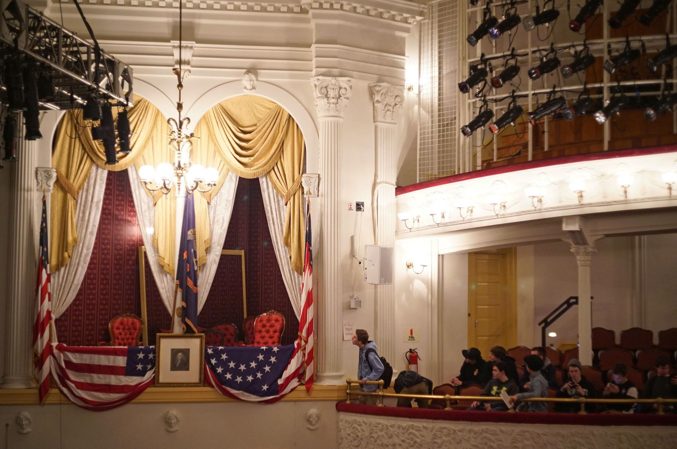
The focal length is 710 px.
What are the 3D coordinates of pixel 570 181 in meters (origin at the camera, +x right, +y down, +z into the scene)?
(2.83, -0.52, 8.62)

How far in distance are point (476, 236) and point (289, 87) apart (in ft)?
11.1

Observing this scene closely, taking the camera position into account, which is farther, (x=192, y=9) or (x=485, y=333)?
(x=485, y=333)

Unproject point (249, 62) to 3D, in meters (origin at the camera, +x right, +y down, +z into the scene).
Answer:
(-1.28, -2.31, 10.10)

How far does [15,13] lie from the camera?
22.3 ft

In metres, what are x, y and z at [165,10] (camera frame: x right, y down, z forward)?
(-2.42, -3.00, 9.91)

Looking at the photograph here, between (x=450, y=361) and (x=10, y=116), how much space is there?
7.19m

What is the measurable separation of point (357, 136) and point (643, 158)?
3.80m

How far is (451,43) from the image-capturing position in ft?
36.7

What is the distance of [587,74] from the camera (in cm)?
1231

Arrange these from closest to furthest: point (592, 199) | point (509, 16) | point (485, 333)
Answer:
1. point (592, 199)
2. point (509, 16)
3. point (485, 333)

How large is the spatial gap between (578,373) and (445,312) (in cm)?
345

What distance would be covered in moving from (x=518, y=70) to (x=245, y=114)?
4.00 metres

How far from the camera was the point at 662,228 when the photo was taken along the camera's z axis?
27.8ft

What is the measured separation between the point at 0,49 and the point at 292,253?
4580 mm

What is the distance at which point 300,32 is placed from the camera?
401 inches

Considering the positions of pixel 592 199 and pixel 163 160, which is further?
pixel 163 160

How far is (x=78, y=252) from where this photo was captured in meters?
9.66

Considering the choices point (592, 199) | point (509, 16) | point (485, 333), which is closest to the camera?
point (592, 199)

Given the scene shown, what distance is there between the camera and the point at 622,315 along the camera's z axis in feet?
39.7

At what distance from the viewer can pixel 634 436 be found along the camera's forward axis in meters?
7.43

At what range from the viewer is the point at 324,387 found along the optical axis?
939 centimetres

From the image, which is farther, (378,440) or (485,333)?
(485,333)
